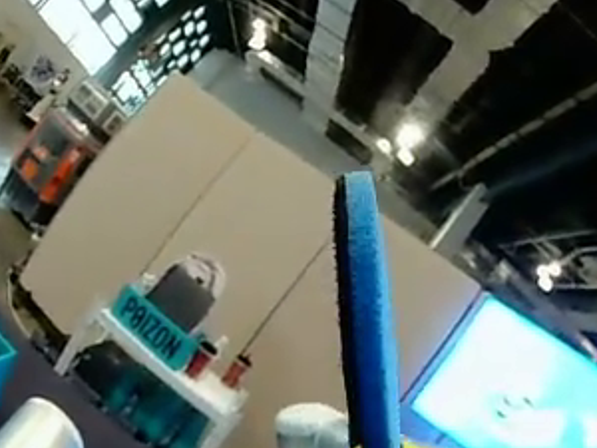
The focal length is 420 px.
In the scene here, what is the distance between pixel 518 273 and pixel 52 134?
7.90 meters

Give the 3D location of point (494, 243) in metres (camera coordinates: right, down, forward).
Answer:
(3.717, 0.322, 7.429)

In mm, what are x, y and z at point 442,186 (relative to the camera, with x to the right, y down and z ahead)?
(2603, -733, 7385)

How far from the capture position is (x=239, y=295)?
217.6cm

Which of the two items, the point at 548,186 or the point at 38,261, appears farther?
the point at 548,186

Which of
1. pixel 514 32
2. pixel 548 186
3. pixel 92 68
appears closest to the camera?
pixel 514 32

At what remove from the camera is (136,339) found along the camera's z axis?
163.5 cm

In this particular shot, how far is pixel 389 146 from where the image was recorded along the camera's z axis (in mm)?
7596

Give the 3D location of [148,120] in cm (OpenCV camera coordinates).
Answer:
(-97.7, -67.2, 253.4)

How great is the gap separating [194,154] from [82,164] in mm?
2024

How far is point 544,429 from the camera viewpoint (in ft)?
4.50

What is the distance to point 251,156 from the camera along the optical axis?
2.42m

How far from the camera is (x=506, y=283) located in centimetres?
733.3

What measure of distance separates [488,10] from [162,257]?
413.3 centimetres

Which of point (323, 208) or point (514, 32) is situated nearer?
point (323, 208)

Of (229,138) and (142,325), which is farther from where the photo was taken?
(229,138)

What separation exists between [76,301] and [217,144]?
1257mm

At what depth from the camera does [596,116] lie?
398.9 cm

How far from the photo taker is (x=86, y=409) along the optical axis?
854 millimetres

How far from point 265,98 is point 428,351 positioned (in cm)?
725.7

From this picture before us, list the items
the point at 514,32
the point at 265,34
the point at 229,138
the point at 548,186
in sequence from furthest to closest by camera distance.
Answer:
the point at 265,34 → the point at 548,186 → the point at 514,32 → the point at 229,138

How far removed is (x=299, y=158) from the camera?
2.38 meters

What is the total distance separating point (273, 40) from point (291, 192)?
6159 millimetres
